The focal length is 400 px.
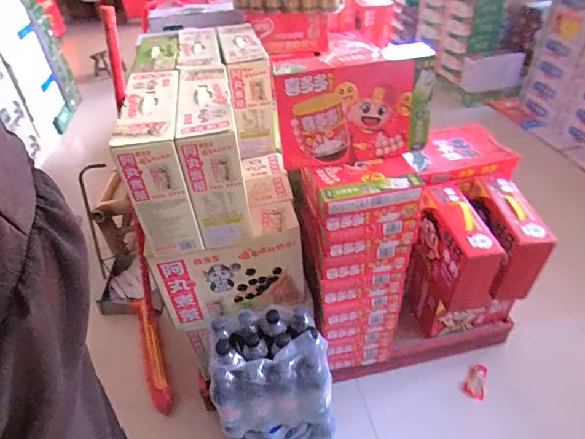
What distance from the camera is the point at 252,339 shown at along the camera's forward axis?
0.893 meters

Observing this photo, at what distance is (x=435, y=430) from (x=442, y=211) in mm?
659

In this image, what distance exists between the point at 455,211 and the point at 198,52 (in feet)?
2.987

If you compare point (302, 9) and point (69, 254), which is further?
point (302, 9)

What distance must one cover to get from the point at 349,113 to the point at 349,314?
0.526 m

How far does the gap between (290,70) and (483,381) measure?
45.58 inches

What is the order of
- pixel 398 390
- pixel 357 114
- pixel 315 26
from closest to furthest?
pixel 357 114
pixel 398 390
pixel 315 26

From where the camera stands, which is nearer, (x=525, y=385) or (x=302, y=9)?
(x=525, y=385)

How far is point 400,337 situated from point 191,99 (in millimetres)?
981

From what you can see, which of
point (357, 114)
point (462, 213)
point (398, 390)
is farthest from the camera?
point (398, 390)

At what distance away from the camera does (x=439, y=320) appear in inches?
49.60

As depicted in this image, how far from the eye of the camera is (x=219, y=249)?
899 millimetres

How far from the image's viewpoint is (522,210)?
1163 mm

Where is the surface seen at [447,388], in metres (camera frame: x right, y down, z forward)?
(0.506, 0.550, 1.290)

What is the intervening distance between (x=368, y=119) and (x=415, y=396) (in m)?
0.911

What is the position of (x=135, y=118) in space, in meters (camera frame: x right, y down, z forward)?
(-0.324, -0.209, 0.816)

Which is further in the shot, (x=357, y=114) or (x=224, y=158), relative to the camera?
(x=357, y=114)

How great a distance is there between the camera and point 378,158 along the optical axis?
0.919 metres

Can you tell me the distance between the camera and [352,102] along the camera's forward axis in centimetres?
84.5

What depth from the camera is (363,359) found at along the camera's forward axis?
1226 millimetres

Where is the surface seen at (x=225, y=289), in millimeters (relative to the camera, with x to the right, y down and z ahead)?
(-171, 178, 1002)

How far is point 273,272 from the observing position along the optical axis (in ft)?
3.286

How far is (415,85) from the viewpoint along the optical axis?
2.752 ft
